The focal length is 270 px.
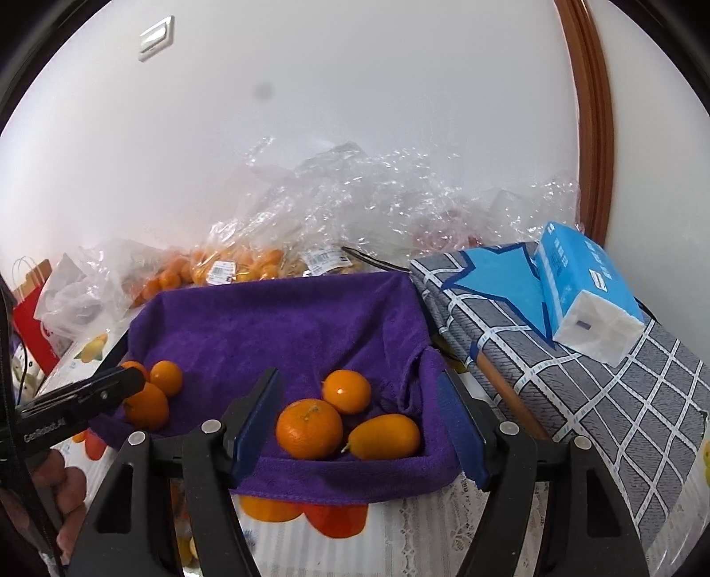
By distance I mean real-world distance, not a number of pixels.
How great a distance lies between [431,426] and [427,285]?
0.438 feet

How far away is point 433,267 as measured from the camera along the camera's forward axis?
248mm

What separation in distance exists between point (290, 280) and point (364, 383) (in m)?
0.162

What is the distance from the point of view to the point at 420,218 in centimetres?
36.9

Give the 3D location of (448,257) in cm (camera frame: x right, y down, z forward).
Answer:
(9.1, -4.6, 26.8)

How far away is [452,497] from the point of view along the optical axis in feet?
0.410

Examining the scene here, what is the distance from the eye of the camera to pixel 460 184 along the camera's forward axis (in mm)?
377

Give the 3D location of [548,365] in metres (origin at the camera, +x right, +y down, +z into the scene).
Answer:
(0.123, 0.041, 0.144)

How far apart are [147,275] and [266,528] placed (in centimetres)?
40.2

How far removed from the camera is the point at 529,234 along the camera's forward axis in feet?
1.105

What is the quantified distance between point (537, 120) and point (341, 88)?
0.334m

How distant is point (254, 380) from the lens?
0.696ft

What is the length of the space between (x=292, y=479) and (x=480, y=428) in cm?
10.5

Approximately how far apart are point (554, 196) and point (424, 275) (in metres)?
0.310

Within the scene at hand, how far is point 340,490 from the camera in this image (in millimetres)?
122

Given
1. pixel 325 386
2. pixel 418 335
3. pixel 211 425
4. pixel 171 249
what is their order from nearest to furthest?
pixel 211 425
pixel 325 386
pixel 418 335
pixel 171 249

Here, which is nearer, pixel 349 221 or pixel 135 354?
pixel 135 354

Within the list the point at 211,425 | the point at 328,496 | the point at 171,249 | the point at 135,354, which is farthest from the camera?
the point at 171,249

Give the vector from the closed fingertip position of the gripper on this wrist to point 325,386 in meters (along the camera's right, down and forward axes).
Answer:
(-0.024, 0.021, 0.050)

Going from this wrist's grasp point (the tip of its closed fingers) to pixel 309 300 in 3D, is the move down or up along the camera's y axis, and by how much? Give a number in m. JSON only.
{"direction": "up", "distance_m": 0.039}

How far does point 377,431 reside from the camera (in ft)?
0.459

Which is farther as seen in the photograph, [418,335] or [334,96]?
[334,96]

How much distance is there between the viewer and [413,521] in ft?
0.381

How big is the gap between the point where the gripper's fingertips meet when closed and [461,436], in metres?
0.060

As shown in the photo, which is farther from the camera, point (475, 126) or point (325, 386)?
point (475, 126)

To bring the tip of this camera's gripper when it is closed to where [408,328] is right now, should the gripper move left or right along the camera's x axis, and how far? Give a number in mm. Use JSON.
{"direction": "right", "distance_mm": 38}

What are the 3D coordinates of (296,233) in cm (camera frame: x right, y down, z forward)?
(-9.2, -10.0, 37.9)
